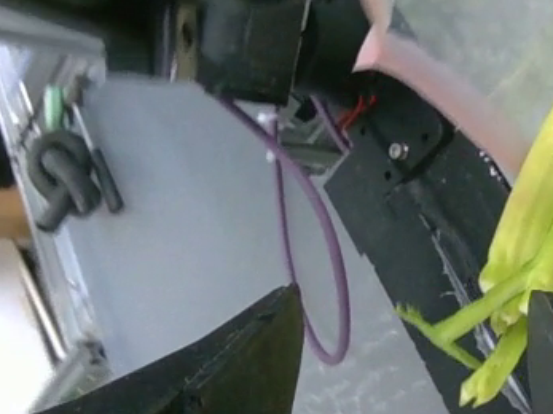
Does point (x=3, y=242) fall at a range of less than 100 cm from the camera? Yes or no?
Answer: No
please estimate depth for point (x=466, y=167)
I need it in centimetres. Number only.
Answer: 42
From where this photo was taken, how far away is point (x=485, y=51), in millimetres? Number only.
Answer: 416
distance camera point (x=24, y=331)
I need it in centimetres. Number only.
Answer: 287
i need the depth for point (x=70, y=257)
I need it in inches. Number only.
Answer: 34
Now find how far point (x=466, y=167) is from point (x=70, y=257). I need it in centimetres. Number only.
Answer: 56
